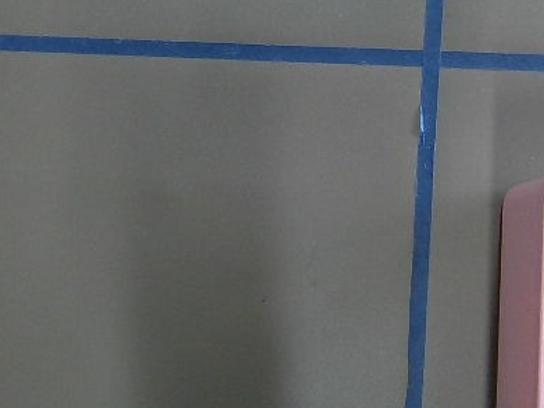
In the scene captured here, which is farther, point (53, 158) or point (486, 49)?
point (53, 158)

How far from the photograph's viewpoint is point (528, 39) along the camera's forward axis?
14.67 inches

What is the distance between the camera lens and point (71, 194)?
0.400 meters

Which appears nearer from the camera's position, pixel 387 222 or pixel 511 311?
pixel 511 311

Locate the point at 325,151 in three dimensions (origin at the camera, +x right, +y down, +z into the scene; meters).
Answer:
(0.032, -0.031, 0.385)

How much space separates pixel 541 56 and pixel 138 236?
26.6cm

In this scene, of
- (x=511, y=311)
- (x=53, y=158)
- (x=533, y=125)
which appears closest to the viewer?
(x=511, y=311)

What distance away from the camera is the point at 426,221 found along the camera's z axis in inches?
15.04

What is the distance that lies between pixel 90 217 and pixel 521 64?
276 mm

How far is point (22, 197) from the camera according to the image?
0.402 meters

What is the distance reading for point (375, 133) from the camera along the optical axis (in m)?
0.382

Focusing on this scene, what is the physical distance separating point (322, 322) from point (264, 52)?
16.7 cm

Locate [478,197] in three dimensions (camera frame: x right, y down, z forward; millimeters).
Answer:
(122, -4, 379)

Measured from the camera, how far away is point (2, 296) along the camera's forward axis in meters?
0.406

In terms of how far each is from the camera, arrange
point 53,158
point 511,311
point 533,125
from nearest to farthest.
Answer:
point 511,311
point 533,125
point 53,158

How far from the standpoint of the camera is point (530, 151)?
0.375 meters

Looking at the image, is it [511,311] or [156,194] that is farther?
[156,194]

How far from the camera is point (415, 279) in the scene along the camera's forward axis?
15.11 inches

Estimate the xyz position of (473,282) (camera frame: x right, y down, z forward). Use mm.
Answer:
(120, 46, 381)

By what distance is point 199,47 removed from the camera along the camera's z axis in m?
0.390

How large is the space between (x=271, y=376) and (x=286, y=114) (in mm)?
159

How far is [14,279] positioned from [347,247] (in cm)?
20.7
